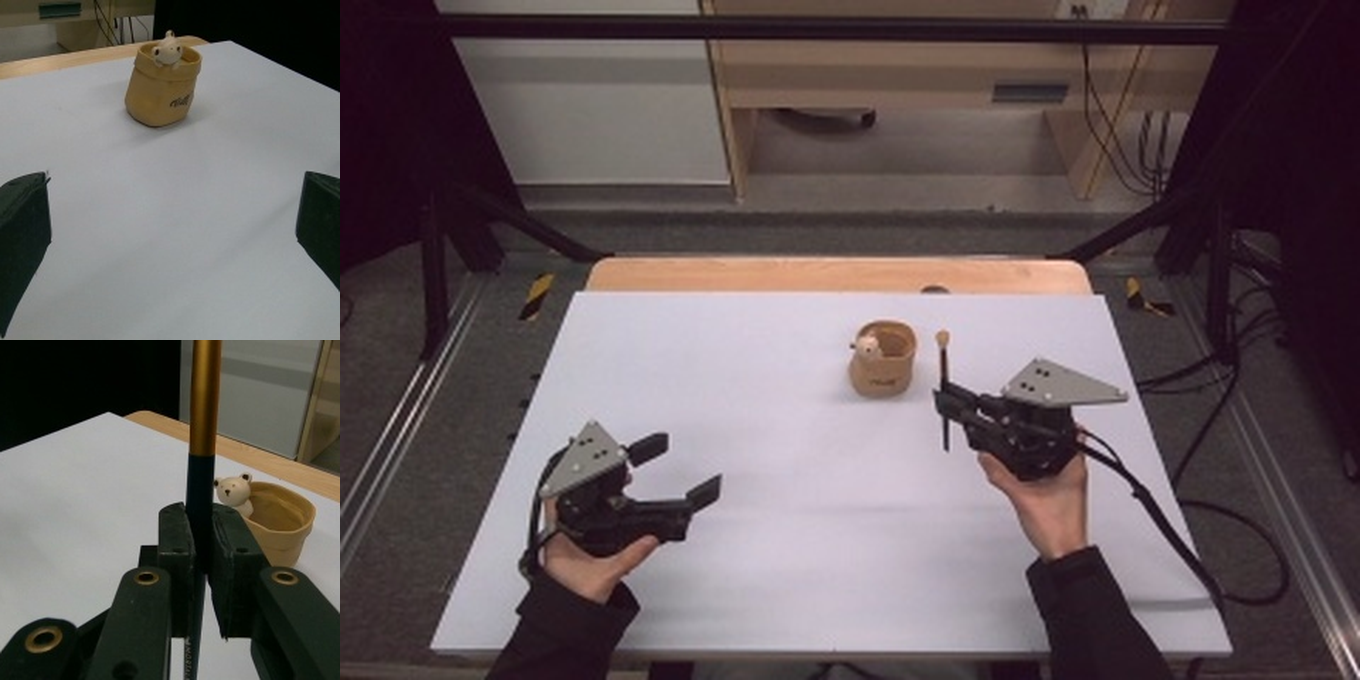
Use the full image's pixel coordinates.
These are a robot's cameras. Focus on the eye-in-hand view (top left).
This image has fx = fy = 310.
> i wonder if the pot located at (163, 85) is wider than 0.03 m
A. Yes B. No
A
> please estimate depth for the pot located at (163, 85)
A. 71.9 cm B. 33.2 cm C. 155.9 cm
B
